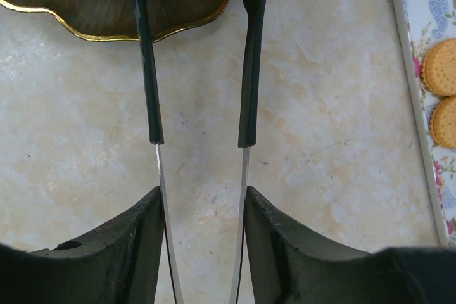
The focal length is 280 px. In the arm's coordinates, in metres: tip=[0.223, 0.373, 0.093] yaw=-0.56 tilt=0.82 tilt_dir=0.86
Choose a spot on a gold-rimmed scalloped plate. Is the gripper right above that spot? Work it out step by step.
Gold-rimmed scalloped plate: pixel (99, 20)
Going straight down, the gripper lands at: (190, 173)
Offset right in the image ≈ -0.063 m
Offset up in the image ≈ 0.103 m
Image right, in the arm's axes = (cos(yaw), sin(yaw)) = (cos(-0.56), sin(-0.56)) = (0.847, -0.531)
Image up, in the arm's axes = (-sin(yaw), cos(yaw)) = (0.531, 0.847)
Move = offset right * image right + offset up * image up = -0.063 * (0.847, -0.531) + 0.103 * (0.531, 0.847) = (0.001, 0.121) m
Goal = tip + move = (0.223, 0.373) + (0.001, 0.121) = (0.224, 0.494) m
Distance to move = sqrt(0.001^2 + 0.121^2) = 0.121 m
Lined up (within 0.02 m)? 0.121 >= 0.02, so no
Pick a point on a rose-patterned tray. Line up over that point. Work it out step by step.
Rose-patterned tray: pixel (432, 20)
Going straight down, the gripper lands at: (190, 173)
Offset right in the image ≈ 0.211 m
Offset up in the image ≈ 0.134 m
Image right, in the arm's axes = (cos(yaw), sin(yaw)) = (cos(-0.56), sin(-0.56)) = (0.847, -0.531)
Image up, in the arm's axes = (-sin(yaw), cos(yaw)) = (0.531, 0.847)
Move = offset right * image right + offset up * image up = 0.211 * (0.847, -0.531) + 0.134 * (0.531, 0.847) = (0.250, 0.001) m
Goal = tip + move = (0.223, 0.373) + (0.250, 0.001) = (0.473, 0.374) m
Distance to move = sqrt(0.250^2 + 0.001^2) = 0.250 m
Lined up before moving (within 0.02 m)? 0.250 >= 0.02, so no
